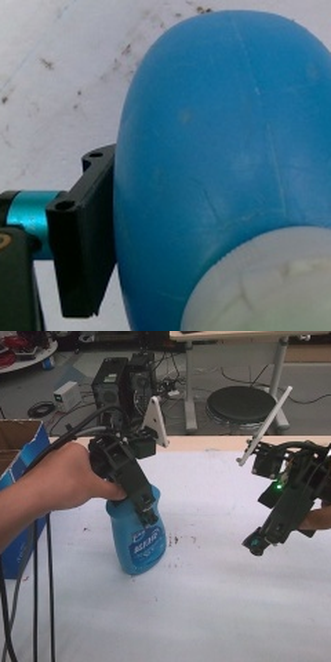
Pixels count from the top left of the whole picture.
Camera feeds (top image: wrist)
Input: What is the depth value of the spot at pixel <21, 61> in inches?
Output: 8.2
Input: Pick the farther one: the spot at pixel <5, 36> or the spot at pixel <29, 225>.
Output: spot at pixel <5, 36>
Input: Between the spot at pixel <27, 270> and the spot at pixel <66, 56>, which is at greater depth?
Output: spot at pixel <66, 56>
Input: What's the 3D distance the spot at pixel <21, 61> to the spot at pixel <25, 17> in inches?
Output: 0.9
